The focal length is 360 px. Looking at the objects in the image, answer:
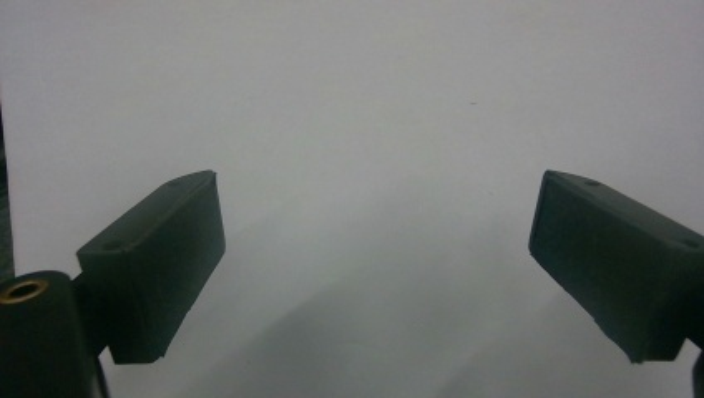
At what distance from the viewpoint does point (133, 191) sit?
15.4 centimetres

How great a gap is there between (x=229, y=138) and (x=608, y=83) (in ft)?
0.66

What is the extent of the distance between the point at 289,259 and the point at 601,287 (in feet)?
0.31

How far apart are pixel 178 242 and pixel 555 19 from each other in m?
0.27

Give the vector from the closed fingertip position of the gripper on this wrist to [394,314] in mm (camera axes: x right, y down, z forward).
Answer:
(4, 36, 6)

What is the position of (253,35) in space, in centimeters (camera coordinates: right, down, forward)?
(-6.7, -11.1, 24.2)

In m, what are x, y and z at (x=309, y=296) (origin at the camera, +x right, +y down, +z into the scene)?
(-0.014, 0.033, 0.122)

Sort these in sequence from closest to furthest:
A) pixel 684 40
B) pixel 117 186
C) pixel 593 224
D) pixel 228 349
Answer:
pixel 593 224
pixel 228 349
pixel 117 186
pixel 684 40

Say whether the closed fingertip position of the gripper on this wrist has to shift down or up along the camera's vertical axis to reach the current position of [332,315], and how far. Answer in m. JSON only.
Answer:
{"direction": "down", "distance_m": 0.036}

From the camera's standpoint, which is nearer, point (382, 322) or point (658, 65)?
point (382, 322)

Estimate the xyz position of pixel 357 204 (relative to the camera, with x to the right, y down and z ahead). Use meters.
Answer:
(0.002, 0.002, 0.146)

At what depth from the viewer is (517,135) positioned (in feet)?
0.56

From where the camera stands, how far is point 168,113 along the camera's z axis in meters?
0.19

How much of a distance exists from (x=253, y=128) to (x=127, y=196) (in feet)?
0.21

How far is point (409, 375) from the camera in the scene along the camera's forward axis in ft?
0.35

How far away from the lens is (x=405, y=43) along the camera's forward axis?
228mm

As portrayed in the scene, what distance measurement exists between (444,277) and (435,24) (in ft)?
0.62

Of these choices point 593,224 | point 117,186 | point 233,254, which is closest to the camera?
point 593,224

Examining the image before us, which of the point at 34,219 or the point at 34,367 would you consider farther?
the point at 34,219

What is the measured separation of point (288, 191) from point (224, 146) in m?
0.04

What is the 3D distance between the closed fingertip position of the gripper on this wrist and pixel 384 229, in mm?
29

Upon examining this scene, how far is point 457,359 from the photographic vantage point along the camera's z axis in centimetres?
10.8

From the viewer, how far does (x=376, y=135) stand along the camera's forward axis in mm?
173

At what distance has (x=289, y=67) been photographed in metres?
0.21

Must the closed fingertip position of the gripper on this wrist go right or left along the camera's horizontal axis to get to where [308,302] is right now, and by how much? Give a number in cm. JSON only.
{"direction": "left", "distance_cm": 2.5}

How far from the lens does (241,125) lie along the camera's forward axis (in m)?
0.18
